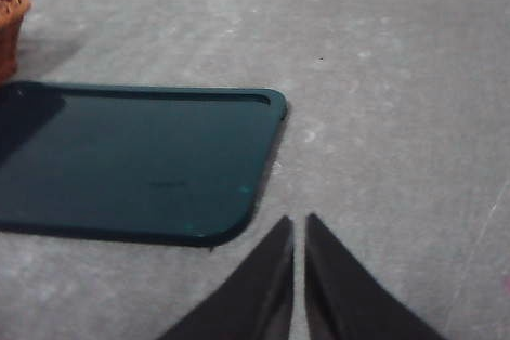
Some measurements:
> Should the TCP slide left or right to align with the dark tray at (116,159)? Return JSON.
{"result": "left"}
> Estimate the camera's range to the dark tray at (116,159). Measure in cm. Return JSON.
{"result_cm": 34.4}
